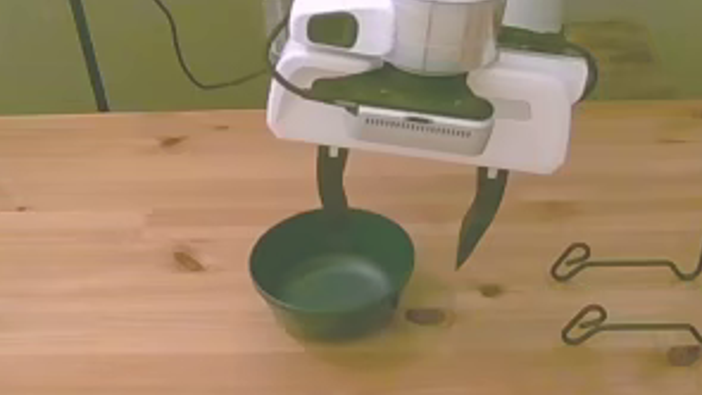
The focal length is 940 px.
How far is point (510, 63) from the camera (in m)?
0.582
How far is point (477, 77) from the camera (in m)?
0.585
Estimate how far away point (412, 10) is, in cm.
53.8
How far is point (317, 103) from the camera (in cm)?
60.7
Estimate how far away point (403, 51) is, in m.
0.555
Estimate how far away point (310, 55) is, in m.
0.579
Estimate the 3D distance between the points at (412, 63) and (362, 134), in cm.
7.8
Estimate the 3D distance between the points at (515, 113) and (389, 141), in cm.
8.4
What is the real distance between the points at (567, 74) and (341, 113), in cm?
14.6
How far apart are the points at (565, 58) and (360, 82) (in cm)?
13.0
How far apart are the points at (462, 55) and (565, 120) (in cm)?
8.7
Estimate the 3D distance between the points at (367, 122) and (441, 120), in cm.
4.8
